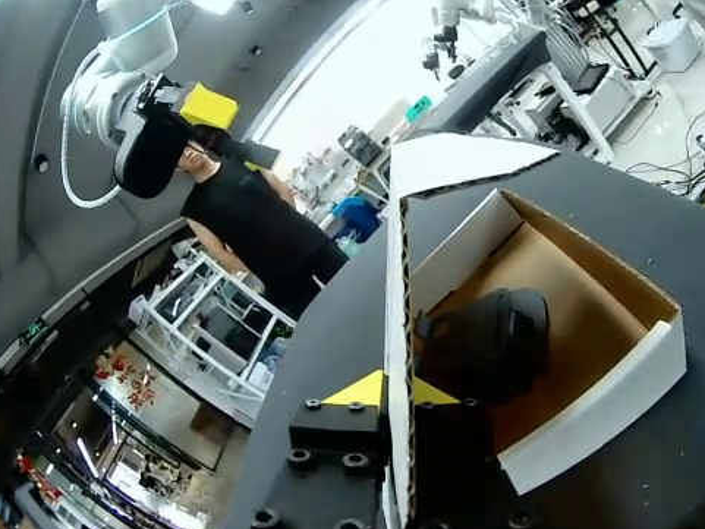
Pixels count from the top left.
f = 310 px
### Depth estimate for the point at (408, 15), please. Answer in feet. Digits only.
11.5

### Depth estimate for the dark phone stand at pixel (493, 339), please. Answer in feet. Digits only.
0.5

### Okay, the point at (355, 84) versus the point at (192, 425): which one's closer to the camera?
point at (192, 425)

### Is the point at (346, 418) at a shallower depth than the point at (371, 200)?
yes

